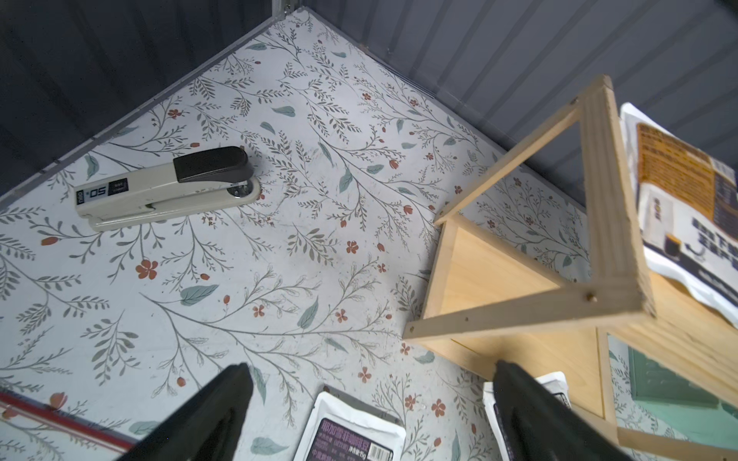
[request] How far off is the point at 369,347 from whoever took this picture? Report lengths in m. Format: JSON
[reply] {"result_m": 0.288}
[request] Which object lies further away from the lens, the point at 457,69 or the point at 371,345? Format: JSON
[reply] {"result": "point at 457,69"}
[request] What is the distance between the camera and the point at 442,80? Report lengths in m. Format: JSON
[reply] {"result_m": 0.502}
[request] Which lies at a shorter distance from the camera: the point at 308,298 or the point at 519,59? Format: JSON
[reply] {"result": "point at 308,298"}
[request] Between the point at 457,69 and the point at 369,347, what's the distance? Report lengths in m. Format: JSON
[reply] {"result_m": 0.471}
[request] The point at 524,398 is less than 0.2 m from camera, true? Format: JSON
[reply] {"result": true}
